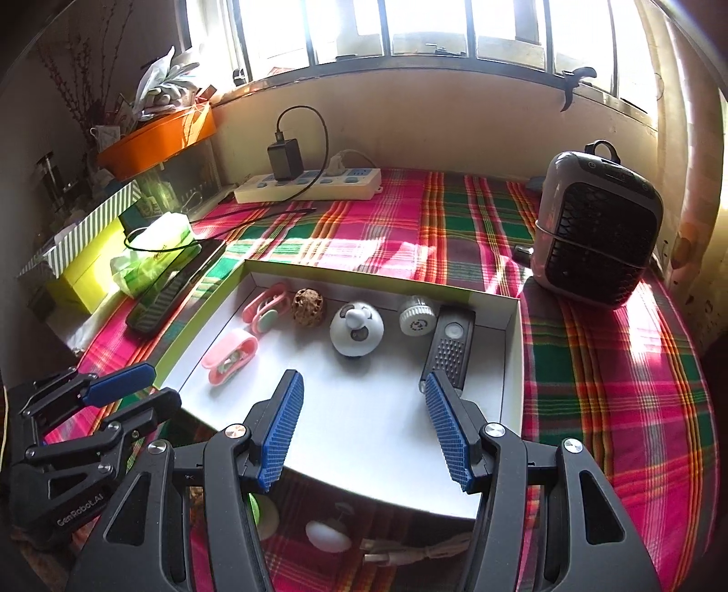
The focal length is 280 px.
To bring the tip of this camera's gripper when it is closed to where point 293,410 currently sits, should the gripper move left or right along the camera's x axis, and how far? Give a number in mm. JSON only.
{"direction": "left", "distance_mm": 28}

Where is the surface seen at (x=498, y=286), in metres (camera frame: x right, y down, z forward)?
(0.126, -0.018, 0.236)

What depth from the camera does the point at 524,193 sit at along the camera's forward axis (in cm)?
37.4

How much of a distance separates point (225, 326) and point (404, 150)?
407 millimetres

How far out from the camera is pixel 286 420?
9.1 centimetres

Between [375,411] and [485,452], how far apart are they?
4.15 inches

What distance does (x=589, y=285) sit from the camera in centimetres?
18.4

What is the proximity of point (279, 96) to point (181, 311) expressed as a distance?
423 millimetres

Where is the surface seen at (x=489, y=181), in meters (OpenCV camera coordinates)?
(0.219, -0.213, 0.411)

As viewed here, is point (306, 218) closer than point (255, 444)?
No

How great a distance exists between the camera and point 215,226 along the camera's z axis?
39.4 centimetres

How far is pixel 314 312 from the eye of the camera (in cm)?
21.0

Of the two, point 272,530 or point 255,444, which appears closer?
point 255,444

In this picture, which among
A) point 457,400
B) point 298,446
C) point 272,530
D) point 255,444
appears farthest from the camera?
point 298,446

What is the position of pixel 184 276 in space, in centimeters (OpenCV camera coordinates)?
(-21.6, -3.5, 29.1)

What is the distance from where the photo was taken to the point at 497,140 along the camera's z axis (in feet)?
1.215

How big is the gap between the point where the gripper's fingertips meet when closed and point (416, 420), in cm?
5.8

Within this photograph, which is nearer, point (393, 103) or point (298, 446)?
point (298, 446)

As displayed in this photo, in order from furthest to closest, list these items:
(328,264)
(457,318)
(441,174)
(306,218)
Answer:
(441,174)
(306,218)
(328,264)
(457,318)

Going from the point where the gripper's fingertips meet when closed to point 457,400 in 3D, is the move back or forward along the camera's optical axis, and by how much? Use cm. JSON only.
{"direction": "back", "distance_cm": 3.7}

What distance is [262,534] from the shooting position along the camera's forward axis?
0.115m

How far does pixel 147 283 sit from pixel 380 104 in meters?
0.453

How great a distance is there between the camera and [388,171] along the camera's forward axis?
45.4 centimetres

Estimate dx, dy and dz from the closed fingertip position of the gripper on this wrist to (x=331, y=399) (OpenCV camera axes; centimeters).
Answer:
(-2.2, 2.6, 5.0)

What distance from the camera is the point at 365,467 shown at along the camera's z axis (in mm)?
145

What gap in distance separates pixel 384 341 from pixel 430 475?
0.335 ft

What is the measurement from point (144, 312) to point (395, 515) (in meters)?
0.328
